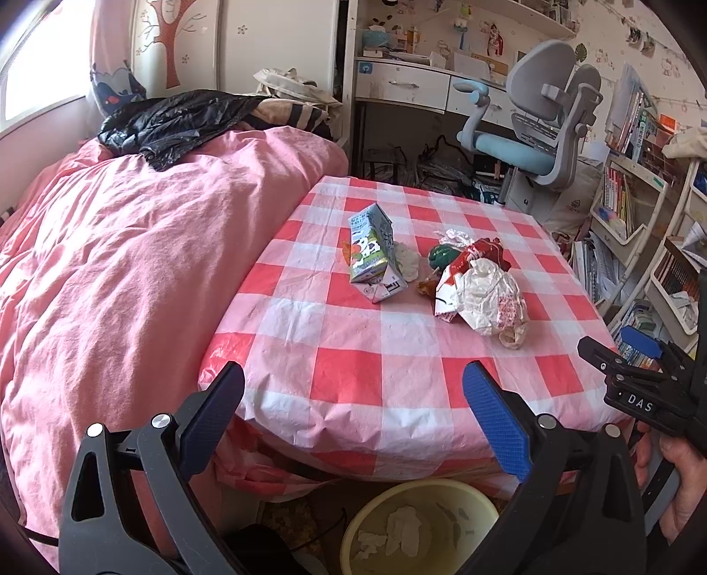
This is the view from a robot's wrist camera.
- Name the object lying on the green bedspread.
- The bedspread is pink, not green, and a crumpled black item that looks like a plastic bag or jacket is lying on it.
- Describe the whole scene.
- A cluttered bedroom has a bed on the left, a checkered covering in the middle with a carton and some crumpled items on it, and a desk at the back. Shelves of books and papers stand on the right, and a round bin sits at the front. Black gripper parts with blue pads reach in from the bottom, and a hand is visible at the right edge.
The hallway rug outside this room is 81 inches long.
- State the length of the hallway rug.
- 81 inches
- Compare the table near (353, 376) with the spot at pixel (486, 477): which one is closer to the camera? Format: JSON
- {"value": "table near (353, 376)"}
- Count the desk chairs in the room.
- One desk chair
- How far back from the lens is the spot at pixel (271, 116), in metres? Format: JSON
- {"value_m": 0.633}
